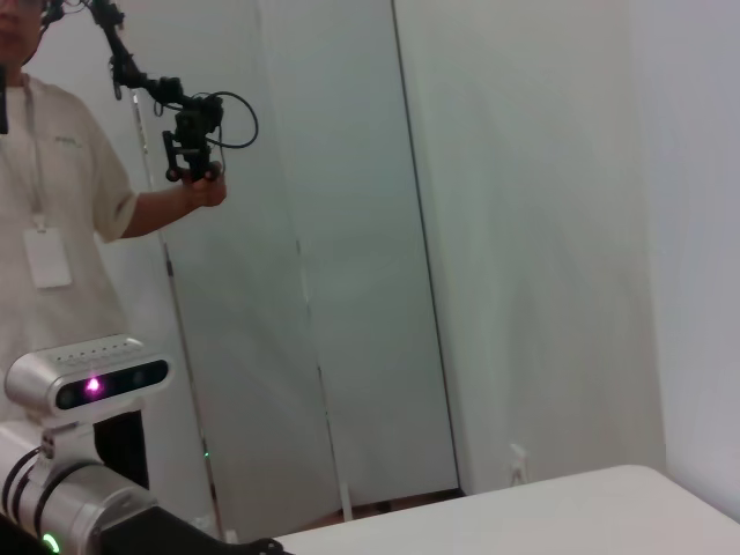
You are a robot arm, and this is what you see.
<question>Which is nearest the camera out of the person at (69,231) and the surface at (602,258)?</question>
<answer>The surface at (602,258)</answer>
<question>what is distance of the surface at (456,154) to the camera
Give it in m. No need to be exact.</question>
<answer>1.5 m</answer>
<question>distance from camera to the surface at (258,479) in m? No need to be exact.</question>
<answer>1.9 m</answer>
<question>Depth to the surface at (43,235), please. Give it in m. No need to be exact.</question>
<answer>1.1 m</answer>
<question>Looking at this photo, is the surface at (695,261) or the surface at (239,251) farther from where the picture was taken?</question>
<answer>The surface at (239,251)</answer>
<question>I want to know how far the surface at (490,488) is from the camera. Give it in m. No need to be exact.</question>
<answer>1.7 m</answer>
<question>Roughly how far is the person at (69,231) from the surface at (258,479) in the actual scene in m? No need to be exact.</question>
<answer>1.0 m</answer>
